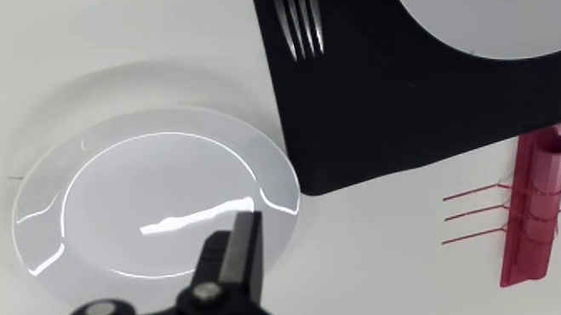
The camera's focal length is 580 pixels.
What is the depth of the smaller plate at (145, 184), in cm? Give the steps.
True size ≈ 18.5 cm
Opposite edges: (18, 256), (286, 159)
Apparent size = √((286 − 18)² + (256 − 159)²) = 285 px
Distance = focal length × true size ÷ apparent size = 580 × 18.5 ÷ 285 = 37.6 cm
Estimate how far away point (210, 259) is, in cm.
13.1
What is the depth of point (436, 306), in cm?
57.0
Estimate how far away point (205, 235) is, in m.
0.426
